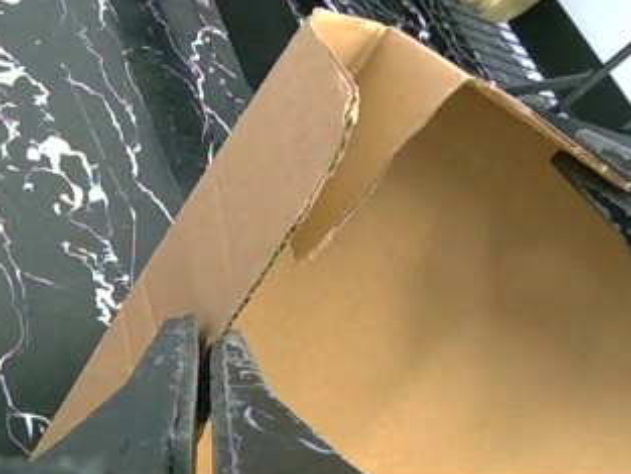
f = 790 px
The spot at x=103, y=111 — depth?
Looks like 15.5 inches.
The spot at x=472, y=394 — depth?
Looks like 11.0 inches.
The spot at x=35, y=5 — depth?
Looks like 16.2 inches.
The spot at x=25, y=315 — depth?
Looks like 11.7 inches.
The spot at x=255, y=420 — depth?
Looks like 3.9 inches.
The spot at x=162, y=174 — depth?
Looks like 15.6 inches.
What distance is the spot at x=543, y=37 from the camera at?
It's 30.4 inches away.
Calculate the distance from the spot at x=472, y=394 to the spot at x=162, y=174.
Around 7.7 inches, point to point.
